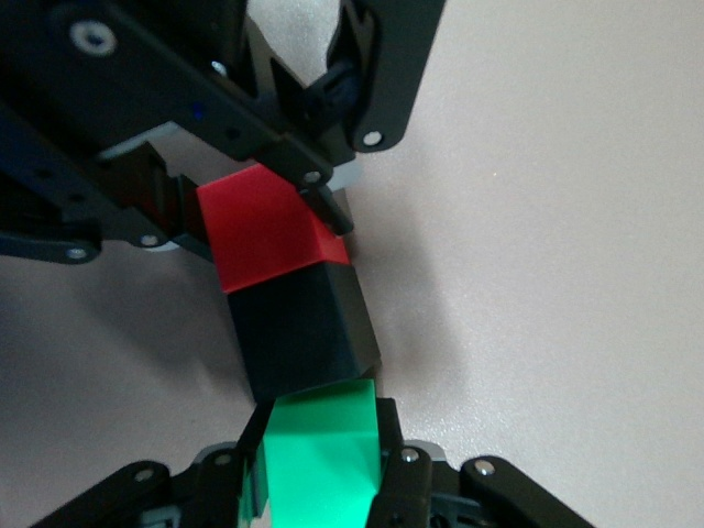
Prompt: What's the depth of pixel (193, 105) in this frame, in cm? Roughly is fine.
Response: 8 centimeters

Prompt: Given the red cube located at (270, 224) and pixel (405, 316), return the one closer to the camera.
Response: the red cube located at (270, 224)

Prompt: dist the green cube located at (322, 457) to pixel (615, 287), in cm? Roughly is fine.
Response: 13 centimeters

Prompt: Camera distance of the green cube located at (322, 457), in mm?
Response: 124 millimeters

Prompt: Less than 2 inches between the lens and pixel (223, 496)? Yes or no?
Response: no

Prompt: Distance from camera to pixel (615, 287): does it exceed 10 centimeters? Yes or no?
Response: yes

